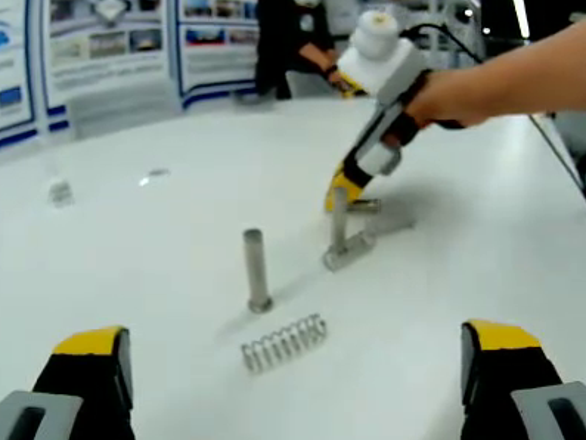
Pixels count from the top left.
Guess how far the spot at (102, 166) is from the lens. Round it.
Estimated at 21 in.
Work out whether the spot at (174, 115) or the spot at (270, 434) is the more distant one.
I think the spot at (174, 115).
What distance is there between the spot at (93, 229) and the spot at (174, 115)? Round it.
Around 35 in.
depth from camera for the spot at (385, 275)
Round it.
About 9 in.
